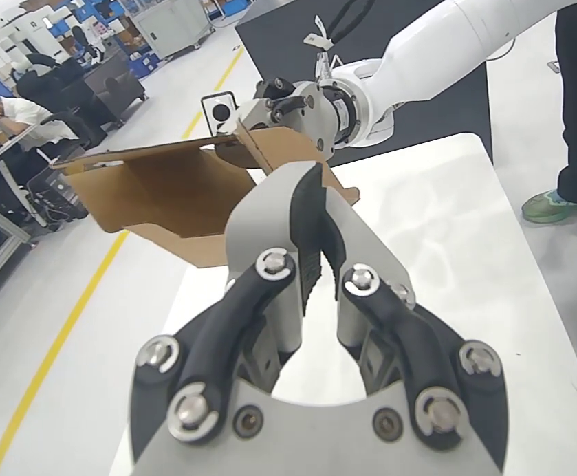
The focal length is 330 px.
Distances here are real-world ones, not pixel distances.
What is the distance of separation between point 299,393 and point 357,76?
1.296 feet

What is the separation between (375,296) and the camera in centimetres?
8.4

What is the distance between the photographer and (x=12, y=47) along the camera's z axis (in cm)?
337.4

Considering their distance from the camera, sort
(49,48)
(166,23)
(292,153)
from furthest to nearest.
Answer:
1. (166,23)
2. (49,48)
3. (292,153)

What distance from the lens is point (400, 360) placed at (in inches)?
2.85

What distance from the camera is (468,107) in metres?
1.059

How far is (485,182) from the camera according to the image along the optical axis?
1.588 ft

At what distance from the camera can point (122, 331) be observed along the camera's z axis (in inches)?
66.72

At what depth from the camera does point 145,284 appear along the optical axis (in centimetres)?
185.1

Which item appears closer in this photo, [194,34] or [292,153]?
[292,153]

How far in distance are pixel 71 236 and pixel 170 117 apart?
157.2cm

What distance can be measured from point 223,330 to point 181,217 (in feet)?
0.528

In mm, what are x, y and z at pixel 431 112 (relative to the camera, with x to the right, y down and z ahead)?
(513, -447, 1095)

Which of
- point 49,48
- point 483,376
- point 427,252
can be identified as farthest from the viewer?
point 49,48

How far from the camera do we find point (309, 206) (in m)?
0.115

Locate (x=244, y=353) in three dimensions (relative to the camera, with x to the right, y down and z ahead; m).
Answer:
(-0.010, 0.027, 0.081)

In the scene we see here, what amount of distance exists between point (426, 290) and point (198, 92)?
3828 millimetres

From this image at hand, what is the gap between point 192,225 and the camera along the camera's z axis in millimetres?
229

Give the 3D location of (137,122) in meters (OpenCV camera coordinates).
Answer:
(-1.796, -1.360, 3.871)

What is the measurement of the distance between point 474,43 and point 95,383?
72.65 inches

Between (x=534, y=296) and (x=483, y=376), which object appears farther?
(x=534, y=296)

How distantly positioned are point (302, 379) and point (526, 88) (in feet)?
6.011
